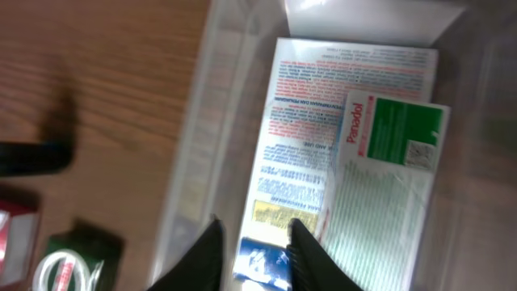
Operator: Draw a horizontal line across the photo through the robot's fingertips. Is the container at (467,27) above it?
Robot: Yes.
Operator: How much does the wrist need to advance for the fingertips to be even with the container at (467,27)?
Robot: 13 cm.
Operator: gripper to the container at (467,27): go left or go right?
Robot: Right.
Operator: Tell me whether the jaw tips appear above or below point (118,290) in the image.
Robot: Above.
